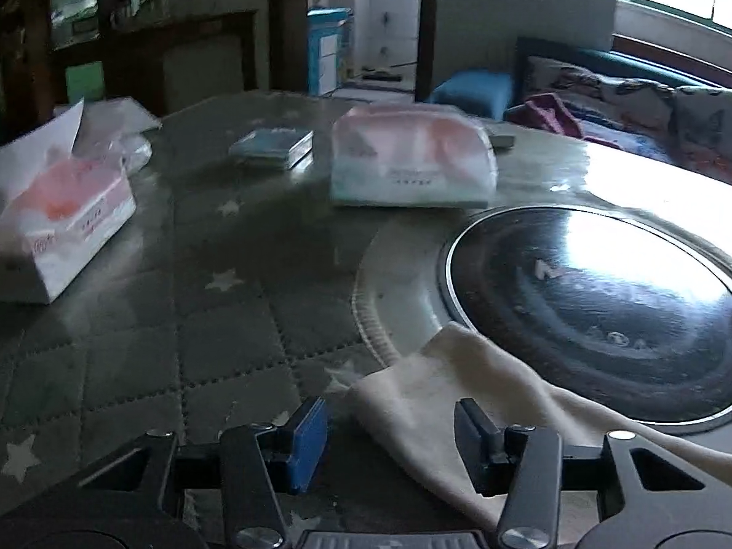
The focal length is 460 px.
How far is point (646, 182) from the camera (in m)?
0.458
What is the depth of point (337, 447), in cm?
18.7
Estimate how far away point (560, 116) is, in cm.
140.3
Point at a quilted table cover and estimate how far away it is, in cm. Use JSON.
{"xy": [143, 344], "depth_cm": 22.9}
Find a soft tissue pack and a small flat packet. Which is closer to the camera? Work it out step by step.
Soft tissue pack: pixel (414, 166), depth ≈ 33.0 cm
Small flat packet: pixel (272, 148), depth ≈ 41.9 cm
Compare the depths: 33.0 < 41.9
Answer: soft tissue pack
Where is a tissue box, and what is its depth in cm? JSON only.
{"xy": [51, 228], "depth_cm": 24.0}
